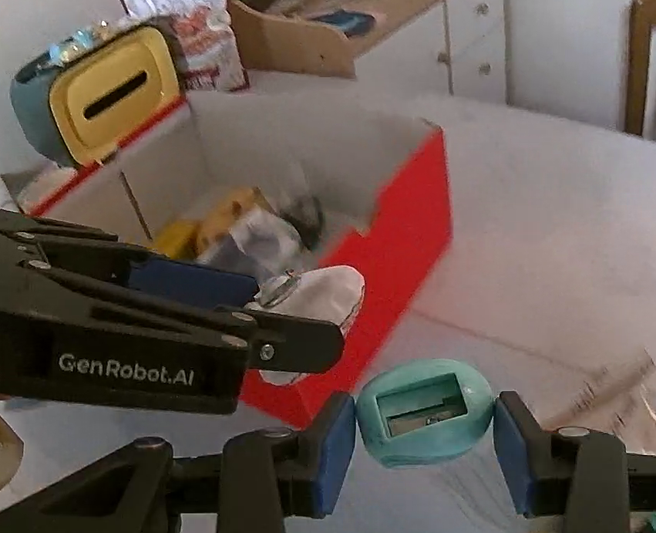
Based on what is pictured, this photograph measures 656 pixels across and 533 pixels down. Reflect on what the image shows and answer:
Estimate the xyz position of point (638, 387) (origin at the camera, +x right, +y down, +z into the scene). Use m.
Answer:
(0.172, 0.069, 0.285)

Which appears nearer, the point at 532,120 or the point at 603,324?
the point at 603,324

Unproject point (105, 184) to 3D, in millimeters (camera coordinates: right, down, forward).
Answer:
(-201, -71, 486)

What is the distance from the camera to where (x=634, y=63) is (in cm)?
91.6

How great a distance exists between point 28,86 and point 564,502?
711 mm

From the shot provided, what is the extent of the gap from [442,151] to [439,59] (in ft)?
2.023

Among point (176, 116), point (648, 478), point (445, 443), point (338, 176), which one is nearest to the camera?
point (648, 478)

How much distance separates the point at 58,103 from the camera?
0.593 m

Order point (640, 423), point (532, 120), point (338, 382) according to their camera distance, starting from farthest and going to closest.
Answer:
point (532, 120)
point (338, 382)
point (640, 423)

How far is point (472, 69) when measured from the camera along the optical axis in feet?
3.498

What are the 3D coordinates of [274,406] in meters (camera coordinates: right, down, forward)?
(-0.035, 0.088, 0.360)

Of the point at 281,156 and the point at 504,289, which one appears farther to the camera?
the point at 281,156

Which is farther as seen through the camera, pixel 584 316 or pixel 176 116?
pixel 176 116

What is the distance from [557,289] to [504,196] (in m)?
0.122

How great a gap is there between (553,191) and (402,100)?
0.814 feet

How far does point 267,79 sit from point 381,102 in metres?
0.199

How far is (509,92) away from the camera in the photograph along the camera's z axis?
50.41 inches

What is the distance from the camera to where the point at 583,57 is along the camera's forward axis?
3.632 feet

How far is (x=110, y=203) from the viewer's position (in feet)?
1.636

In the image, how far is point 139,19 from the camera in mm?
656

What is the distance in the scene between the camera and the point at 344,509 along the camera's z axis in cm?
32.1

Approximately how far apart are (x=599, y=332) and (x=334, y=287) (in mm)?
245

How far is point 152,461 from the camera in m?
0.085
